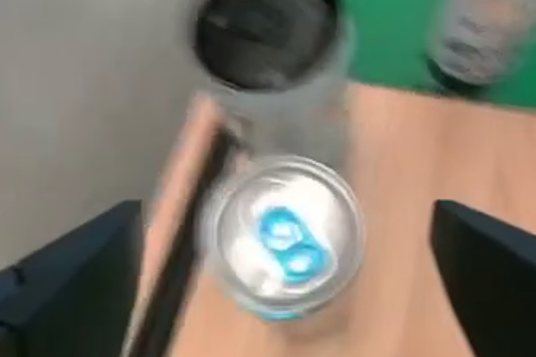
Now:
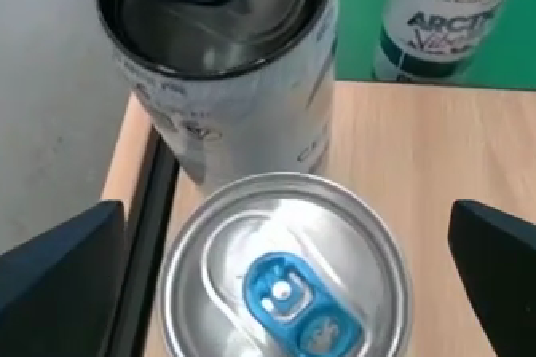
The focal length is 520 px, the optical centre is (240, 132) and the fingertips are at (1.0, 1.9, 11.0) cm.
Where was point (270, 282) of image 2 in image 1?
[276, 225]
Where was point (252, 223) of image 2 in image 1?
[273, 187]
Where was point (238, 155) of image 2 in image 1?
[273, 140]
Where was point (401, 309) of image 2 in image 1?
[357, 254]
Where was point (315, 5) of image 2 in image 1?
[325, 50]
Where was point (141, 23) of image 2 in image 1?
[215, 48]
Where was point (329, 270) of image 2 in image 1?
[314, 222]
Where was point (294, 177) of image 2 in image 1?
[304, 162]
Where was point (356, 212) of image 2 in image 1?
[342, 192]
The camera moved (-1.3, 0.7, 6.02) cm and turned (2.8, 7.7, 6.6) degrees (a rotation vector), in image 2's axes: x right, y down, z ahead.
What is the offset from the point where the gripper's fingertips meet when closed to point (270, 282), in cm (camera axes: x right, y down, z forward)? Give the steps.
In image 1: (276, 225)
Lens distortion: small
Without the rotation = (276, 225) rotated by (-2.8, -7.7, -6.6) degrees = (218, 251)
Shift in x = 218 - 270 = -52 px
Pixels from centre = 218 - 240 = -22 px
Depth = (focal length * move right - pixels from centre * move ahead) / shift = (520 * (-1.3) - (-22) * 6.02) / (-52) = (-676 - (-132.44)) / (-52) = -543.56 / (-52) = 10.5 cm
Right of the camera = (x - centre x) * depth / focal length = (270 - 240) * 10.5 / 520 = 0.6 cm
Down from the camera = (y - centre y) * depth / focal length = (282 - 132) * 10.5 / 520 = 3.0 cm
Offset = (right, down, depth) - fingertips = (0.6, 3.0, 10.5) - (1.0, 1.9, 11.0) = (-0.4, 1.1, -0.5) cm
Between the fingers? yes
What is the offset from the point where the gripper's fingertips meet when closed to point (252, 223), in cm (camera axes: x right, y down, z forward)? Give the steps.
In image 1: (273, 187)
Lens distortion: small
Without the rotation = (273, 187) rotated by (-2.8, -7.7, -6.6) degrees = (211, 213)
Shift in x = 211 - 252 = -41 px
Pixels from centre = 211 - 240 = -29 px
Depth = (focal length * move right - pixels from centre * move ahead) / shift = (520 * (-1.3) - (-29) * 6.02) / (-41) = (-676 - (-174.58)) / (-41) = -501.42 / (-41) = 12.2 cm
Right of the camera = (x - centre x) * depth / focal length = (252 - 240) * 12.2 / 520 = 0.3 cm
Down from the camera = (y - centre y) * depth / focal length = (223 - 132) * 12.2 / 520 = 2.1 cm
Offset = (right, down, depth) - fingertips = (0.3, 2.1, 12.2) - (1.0, 1.9, 11.0) = (-0.7, 0.2, 1.2) cm
Between the fingers? maybe
